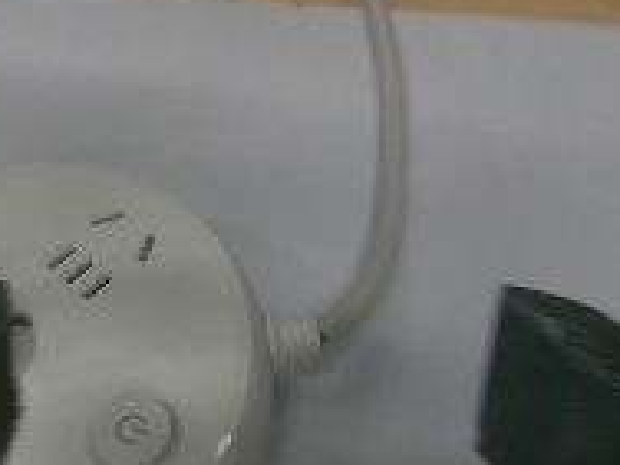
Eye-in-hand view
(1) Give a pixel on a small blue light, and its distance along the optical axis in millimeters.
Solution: I can't see the small blue light here.
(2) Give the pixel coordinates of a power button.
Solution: x=133, y=430
